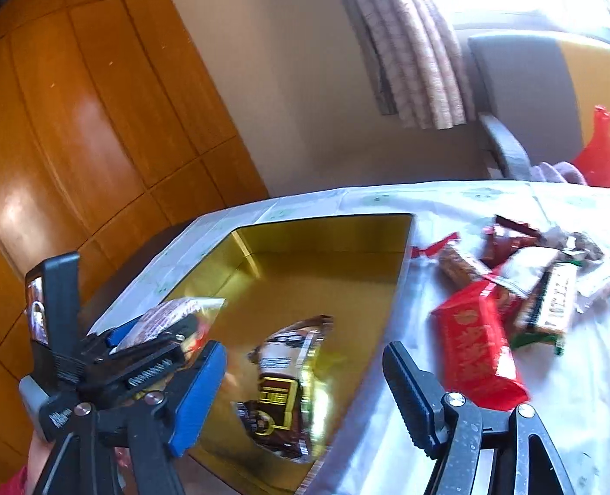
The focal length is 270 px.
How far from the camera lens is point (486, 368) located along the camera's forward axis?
13.2 cm

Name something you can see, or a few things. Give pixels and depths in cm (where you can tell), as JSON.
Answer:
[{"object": "brown packet", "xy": [284, 386], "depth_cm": 16.8}, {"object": "tablecloth", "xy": [566, 404]}]

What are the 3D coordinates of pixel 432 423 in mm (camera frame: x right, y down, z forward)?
(39, 51, 60)

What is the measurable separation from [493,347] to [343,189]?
16.39 inches

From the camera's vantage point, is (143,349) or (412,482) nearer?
(412,482)

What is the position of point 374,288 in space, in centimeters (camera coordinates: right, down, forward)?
(7.1, 4.1, 26.2)

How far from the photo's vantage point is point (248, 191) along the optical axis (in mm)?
1778

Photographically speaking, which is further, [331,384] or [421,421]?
[331,384]

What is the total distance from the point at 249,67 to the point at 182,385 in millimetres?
1733

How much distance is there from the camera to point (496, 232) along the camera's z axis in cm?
21.9

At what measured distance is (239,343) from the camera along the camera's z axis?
0.27m

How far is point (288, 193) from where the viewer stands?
72.79 inches

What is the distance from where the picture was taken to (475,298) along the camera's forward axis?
0.17 metres

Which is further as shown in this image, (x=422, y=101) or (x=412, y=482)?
(x=422, y=101)

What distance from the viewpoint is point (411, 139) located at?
3.897ft

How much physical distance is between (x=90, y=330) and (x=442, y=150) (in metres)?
1.55

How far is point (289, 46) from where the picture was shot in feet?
3.79

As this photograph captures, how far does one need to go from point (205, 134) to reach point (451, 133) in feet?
4.53
